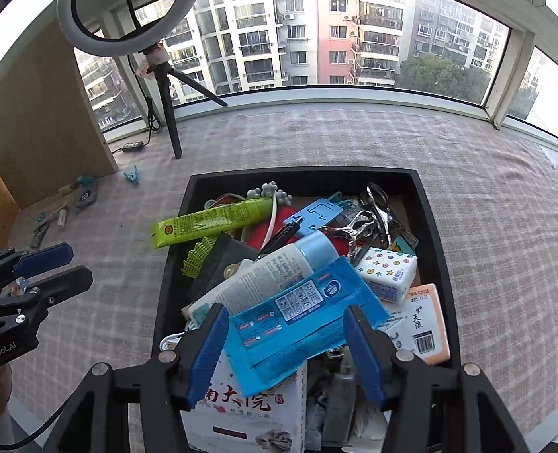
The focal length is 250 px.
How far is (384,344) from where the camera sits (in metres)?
0.081

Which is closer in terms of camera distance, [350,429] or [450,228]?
[350,429]

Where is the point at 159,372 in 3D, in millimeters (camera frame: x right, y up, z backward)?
(-40, -47, -62)

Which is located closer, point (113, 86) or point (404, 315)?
point (404, 315)

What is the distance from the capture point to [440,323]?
0.191m

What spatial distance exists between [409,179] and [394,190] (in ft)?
0.095

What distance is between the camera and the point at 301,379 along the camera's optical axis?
15.9cm

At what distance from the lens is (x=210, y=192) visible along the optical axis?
1.151 feet

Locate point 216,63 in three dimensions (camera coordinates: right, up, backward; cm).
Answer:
(-13.8, 35.8, -43.6)

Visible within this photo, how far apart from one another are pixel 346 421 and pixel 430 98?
0.663 meters

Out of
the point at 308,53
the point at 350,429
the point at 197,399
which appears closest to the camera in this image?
the point at 197,399

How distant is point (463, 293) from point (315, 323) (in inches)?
9.07

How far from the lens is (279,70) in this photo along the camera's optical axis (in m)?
0.459

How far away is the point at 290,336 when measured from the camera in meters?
0.167

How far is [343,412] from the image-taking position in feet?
0.561

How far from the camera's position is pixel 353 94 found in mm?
476

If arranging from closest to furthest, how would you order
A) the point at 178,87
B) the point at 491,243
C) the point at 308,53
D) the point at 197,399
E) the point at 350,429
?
the point at 197,399
the point at 350,429
the point at 491,243
the point at 308,53
the point at 178,87

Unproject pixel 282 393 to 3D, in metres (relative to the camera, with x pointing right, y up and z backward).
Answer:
(0.002, -0.123, -0.152)

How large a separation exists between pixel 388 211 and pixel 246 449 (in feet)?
1.024

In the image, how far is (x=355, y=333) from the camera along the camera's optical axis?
0.308 feet

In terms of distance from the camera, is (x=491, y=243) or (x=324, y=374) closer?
(x=324, y=374)

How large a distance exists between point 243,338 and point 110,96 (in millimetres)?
654

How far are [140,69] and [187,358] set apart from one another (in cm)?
46.1
